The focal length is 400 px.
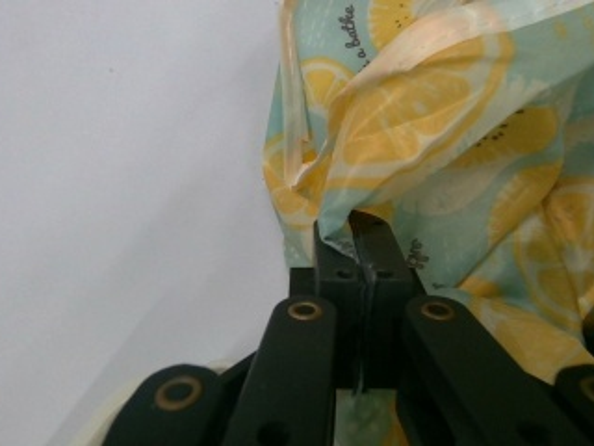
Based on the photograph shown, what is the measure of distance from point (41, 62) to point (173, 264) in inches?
5.29

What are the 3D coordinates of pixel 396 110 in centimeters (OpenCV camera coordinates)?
(2.3, -2.6, 9.2)

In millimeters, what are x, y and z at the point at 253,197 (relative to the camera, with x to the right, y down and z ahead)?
(-16, -9, 153)

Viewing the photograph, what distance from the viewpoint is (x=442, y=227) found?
105 millimetres

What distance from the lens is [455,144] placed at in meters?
0.089

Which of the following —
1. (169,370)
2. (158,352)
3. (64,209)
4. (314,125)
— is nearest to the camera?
(169,370)

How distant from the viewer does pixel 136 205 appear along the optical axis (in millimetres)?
164

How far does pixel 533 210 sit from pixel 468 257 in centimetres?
2.2

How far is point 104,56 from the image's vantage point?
0.193 metres

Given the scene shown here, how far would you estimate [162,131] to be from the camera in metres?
0.172

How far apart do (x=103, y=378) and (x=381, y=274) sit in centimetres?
11.8

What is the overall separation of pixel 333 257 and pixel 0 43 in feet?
0.749

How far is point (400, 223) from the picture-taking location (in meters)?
0.109

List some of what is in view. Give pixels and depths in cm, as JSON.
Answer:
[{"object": "bag", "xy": [433, 119], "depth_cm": 8.9}]

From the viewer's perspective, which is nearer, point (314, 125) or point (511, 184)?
point (511, 184)

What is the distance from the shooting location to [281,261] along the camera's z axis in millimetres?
143

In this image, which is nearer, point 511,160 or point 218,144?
point 511,160

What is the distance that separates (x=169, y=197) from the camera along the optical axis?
0.162 meters
